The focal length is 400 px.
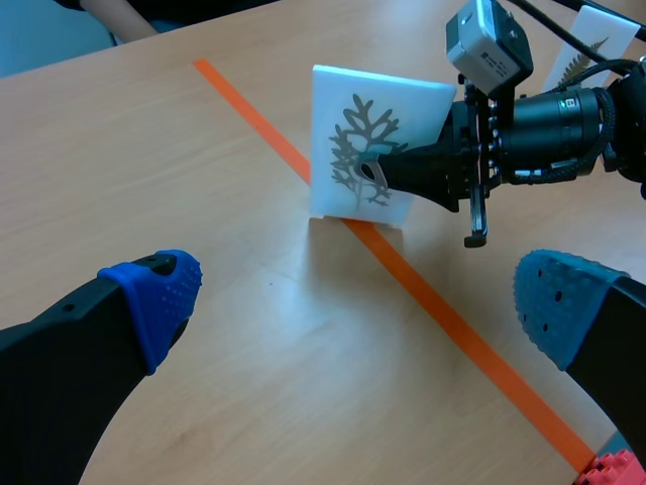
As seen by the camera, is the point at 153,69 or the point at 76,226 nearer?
the point at 76,226

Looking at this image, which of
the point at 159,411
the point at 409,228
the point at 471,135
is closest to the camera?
the point at 471,135

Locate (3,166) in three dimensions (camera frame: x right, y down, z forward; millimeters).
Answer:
(-331, -86, 403)

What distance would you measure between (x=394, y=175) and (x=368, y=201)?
6.0cm

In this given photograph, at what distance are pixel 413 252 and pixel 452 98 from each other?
0.14 metres

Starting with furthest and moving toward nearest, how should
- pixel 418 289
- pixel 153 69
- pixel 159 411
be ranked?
pixel 153 69 > pixel 418 289 > pixel 159 411

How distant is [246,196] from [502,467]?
30.6 cm

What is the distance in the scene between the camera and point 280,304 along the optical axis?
1.067ft

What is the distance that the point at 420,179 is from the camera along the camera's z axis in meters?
0.28

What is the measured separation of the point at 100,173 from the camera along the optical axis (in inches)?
15.79

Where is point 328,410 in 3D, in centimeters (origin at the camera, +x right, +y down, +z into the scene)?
(0.1, 11.4, 28.0)

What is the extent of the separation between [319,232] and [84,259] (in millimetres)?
208

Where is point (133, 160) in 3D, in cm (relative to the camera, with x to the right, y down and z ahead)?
(-20.2, -9.4, 41.3)

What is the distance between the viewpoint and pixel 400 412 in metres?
0.28

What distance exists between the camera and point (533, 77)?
533 mm

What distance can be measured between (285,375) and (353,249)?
0.13m

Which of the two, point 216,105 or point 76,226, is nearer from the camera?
point 76,226

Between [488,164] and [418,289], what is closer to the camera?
[488,164]

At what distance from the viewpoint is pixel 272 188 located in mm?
397

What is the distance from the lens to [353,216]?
367 mm

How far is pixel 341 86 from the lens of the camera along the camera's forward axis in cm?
25.7

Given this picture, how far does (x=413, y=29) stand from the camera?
58.7cm

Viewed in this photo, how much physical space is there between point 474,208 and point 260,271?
18.1 cm
